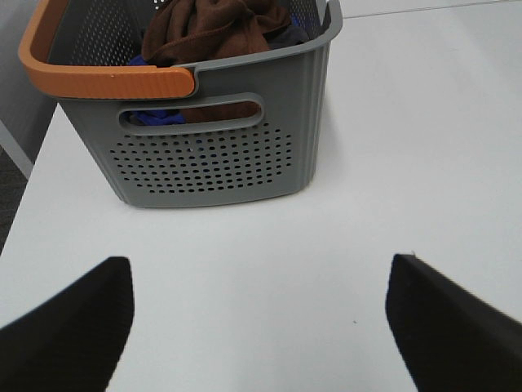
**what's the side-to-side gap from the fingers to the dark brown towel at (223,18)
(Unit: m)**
Left by 0.032 meters.

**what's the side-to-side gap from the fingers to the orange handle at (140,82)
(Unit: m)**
Left by 0.086 meters.

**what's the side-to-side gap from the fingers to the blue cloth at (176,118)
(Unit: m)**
Left by 0.075 meters.

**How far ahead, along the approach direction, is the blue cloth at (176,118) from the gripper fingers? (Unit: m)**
Around 0.277 meters.

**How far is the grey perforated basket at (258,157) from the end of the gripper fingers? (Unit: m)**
Around 0.277 meters.

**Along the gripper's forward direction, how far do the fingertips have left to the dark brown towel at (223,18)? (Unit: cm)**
Around 35.1 centimeters.

